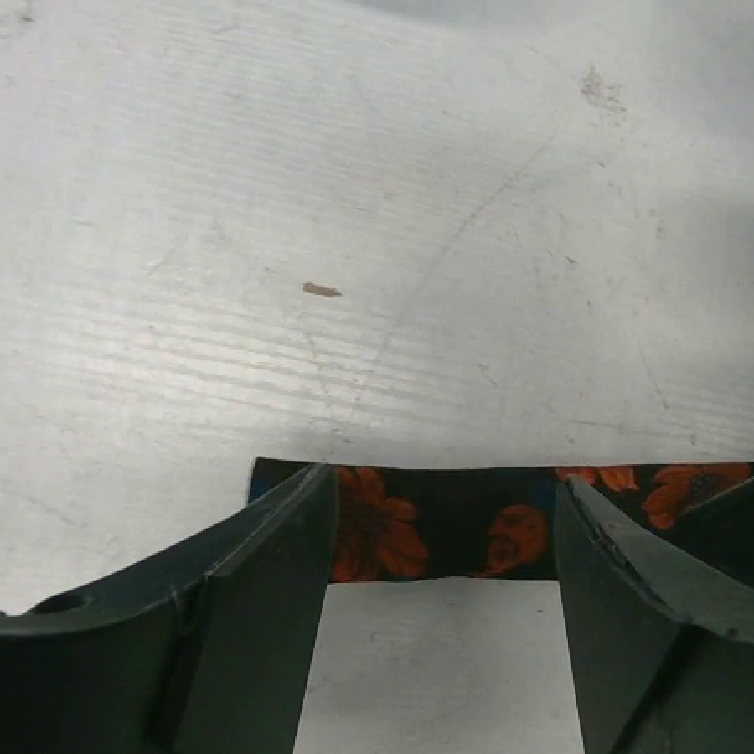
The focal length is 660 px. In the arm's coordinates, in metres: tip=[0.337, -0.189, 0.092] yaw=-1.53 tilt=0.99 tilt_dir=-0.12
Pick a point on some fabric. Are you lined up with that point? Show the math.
Fabric: at (411, 523)
Spot straight below the gripper: (409, 480)
Gap right in the image ≈ 0.000 m
Gap up in the image ≈ -0.013 m
Image right, in the arm's axes = (cos(yaw), sin(yaw)) = (cos(-1.53), sin(-1.53)) = (0.041, -0.999)
Image up, in the arm's axes = (-sin(yaw), cos(yaw)) = (0.999, 0.041)
Move = gap right × image right + gap up × image up = 0.000 × (0.041, -0.999) + (-0.013) × (0.999, 0.041) = (-0.013, -0.001) m
Goal = tip + move = (0.337, -0.189) + (-0.013, -0.001) = (0.324, -0.190) m
Distance to move = √((-0.013)² + (-0.001)²) = 0.013 m
Lined up (within 0.02 m)? 0.013 < 0.02, so yes
